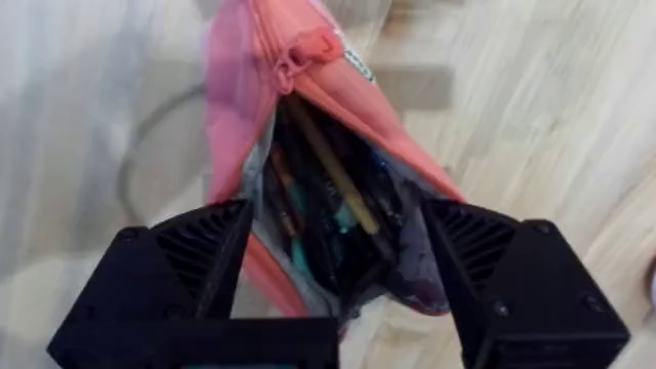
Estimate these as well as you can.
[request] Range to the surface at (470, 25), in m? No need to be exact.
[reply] 0.25 m
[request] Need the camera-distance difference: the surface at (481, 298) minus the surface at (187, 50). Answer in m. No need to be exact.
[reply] -0.14 m
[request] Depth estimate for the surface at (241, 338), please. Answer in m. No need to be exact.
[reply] 0.09 m
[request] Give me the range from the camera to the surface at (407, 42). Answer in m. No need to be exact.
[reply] 0.25 m
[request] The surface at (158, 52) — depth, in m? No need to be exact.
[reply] 0.25 m
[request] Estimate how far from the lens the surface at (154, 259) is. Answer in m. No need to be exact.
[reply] 0.13 m
